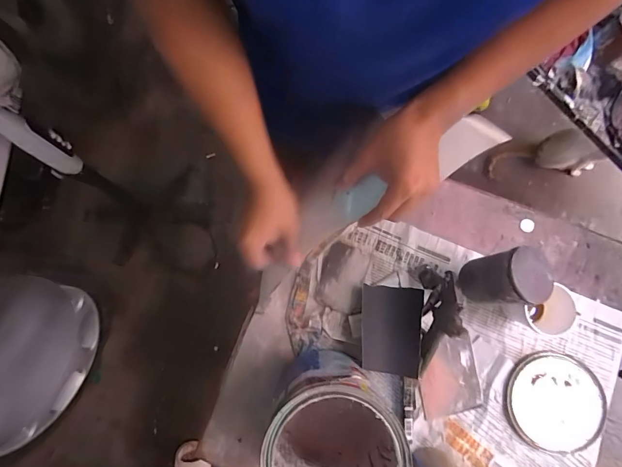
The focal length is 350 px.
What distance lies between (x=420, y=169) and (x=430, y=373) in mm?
372

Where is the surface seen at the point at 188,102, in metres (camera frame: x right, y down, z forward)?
(-0.511, -0.545, 1.454)

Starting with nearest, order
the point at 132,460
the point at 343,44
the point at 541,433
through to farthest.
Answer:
the point at 343,44, the point at 541,433, the point at 132,460

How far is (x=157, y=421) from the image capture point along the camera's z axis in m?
1.287

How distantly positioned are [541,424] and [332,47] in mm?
643

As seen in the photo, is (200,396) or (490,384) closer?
(490,384)

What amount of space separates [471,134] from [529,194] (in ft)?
3.598

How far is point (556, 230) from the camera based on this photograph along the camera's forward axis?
625 mm

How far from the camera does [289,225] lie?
1.571ft

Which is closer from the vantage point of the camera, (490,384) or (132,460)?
(490,384)

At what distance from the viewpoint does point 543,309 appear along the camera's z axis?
0.567m

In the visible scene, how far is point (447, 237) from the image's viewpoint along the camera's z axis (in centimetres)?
62.9

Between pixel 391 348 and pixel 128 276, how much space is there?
117.1 centimetres

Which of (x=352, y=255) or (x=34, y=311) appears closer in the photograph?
(x=352, y=255)

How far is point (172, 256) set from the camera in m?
1.390

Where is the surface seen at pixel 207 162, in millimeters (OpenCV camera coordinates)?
(-424, -289, 1425)

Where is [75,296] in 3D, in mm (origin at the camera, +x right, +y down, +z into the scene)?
(-787, 212, 1169)

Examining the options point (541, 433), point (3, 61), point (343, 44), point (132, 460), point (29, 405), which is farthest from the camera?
point (132, 460)

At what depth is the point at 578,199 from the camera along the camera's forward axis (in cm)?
135.0

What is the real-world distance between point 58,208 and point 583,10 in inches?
52.97

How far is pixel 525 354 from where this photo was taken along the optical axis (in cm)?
59.2

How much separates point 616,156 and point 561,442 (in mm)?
556

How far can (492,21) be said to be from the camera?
25.7 cm
